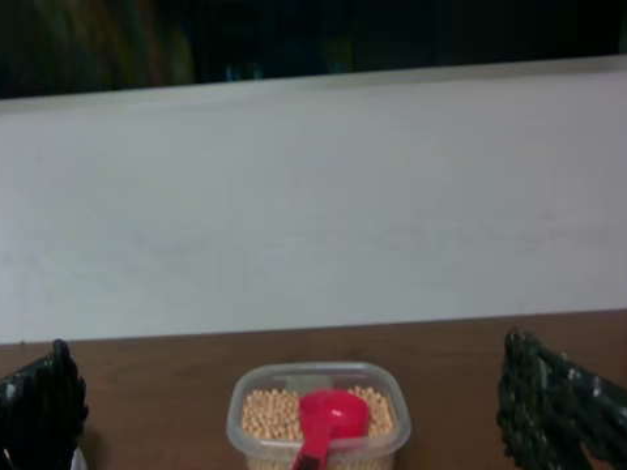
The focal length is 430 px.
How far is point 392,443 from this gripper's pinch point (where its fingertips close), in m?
0.290

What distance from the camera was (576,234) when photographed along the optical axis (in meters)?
0.678

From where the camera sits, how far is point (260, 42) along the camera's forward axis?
0.609m

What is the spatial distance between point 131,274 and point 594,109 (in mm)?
719

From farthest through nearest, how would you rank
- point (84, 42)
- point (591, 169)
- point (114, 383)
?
point (591, 169) → point (84, 42) → point (114, 383)

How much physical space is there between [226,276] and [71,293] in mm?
240

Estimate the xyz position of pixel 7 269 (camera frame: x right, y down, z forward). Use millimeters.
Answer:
(-462, 52, 601)

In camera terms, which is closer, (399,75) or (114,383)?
(114,383)

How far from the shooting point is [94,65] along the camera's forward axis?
591 mm

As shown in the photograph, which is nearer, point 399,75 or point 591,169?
point 399,75

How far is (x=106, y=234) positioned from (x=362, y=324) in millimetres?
415

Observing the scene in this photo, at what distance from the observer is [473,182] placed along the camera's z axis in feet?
2.099

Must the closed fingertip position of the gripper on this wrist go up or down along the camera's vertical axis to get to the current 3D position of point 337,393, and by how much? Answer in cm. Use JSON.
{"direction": "down", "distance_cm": 12.0}

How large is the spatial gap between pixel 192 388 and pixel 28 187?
370 mm

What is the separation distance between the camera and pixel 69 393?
8.8 cm

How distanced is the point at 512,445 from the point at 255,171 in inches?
21.45

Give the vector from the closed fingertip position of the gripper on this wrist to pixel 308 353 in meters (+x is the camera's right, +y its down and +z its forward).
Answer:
(0.000, 0.132, 0.506)

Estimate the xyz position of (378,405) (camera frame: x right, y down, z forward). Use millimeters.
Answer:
(62, 165, 417)

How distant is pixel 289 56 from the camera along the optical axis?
2.024 feet

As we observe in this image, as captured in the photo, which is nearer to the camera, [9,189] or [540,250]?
[9,189]

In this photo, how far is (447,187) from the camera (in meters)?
0.638

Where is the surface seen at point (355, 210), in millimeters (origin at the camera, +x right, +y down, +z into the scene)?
(61, -36, 632)

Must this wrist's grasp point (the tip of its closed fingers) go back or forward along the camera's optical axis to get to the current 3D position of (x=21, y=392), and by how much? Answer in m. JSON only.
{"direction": "back", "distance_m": 0.019}

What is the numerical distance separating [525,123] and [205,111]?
455 mm

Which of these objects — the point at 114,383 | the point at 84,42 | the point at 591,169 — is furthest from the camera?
the point at 591,169

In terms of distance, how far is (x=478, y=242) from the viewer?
0.665m

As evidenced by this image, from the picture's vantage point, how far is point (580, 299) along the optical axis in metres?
0.706
